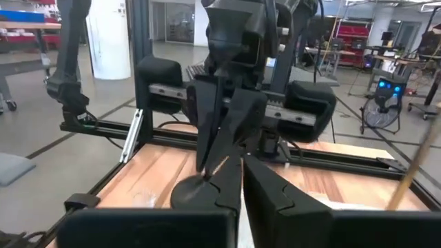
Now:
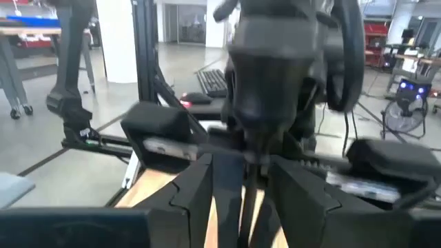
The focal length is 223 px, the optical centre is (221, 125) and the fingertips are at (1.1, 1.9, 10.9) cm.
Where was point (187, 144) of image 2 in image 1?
[180, 88]
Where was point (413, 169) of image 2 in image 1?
[318, 96]
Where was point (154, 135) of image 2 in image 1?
[157, 82]
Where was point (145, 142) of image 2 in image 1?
[150, 86]
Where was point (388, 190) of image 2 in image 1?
[309, 116]
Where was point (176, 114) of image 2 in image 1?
[174, 63]
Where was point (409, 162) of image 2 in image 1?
[317, 90]
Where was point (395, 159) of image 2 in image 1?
[309, 90]
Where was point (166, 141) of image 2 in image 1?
[165, 86]
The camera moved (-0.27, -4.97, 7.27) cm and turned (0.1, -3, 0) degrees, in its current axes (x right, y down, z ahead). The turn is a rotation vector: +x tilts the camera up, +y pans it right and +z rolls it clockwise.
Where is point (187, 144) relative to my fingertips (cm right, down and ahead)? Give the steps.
In image 1: (180, 88)
Lens distortion: small
Corrected for the turn = (180, 88) rotated by (-0.1, 3, 0) degrees = (192, 89)
Shift in y = 89 − 144 = -55 px
Pixels from centre = 89 − 125 = -36 px
Depth = (focal length × move down − pixels from centre × move ahead) / shift = (223 × (-4.97) − (-36) × 7.27) / (-55) = (-1108.31 − (-261.72)) / (-55) = -846.59 / (-55) = 15.4 cm
Right of the camera = (x − centre x) × depth / focal length = (187 − 221) × 15.4 / 223 = -2.3 cm
Down from the camera = (y − centre y) × depth / focal length = (144 − 125) × 15.4 / 223 = 1.3 cm
Offset = (right, down, depth) − fingertips = (-2.3, 1.3, 15.4) − (1.1, 1.9, 10.9) = (-3.4, -0.6, 4.5) cm
Would the fingertips close on that exact spot? no
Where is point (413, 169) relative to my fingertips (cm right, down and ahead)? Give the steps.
In image 1: (318, 96)
Lens distortion: small
Corrected for the turn = (318, 96) rotated by (-0.1, 3, 0) degrees = (332, 96)
Shift in x = 332 − 413 = -81 px
Pixels from centre = 332 − 221 = 111 px
Depth = (focal length × move right − pixels from centre × move ahead) / shift = (223 × (-0.27) − 111 × 7.27) / (-81) = (-60.21 − 806.97) / (-81) = -867.18 / (-81) = 10.7 cm
Right of the camera = (x − centre x) × depth / focal length = (413 − 221) × 10.7 / 223 = 9.2 cm
Down from the camera = (y − centre y) × depth / focal length = (169 − 125) × 10.7 / 223 = 2.1 cm
Offset = (right, down, depth) − fingertips = (9.2, 2.1, 10.7) − (1.1, 1.9, 10.9) = (8.1, 0.2, -0.2) cm
Would the fingertips close on that exact spot? no
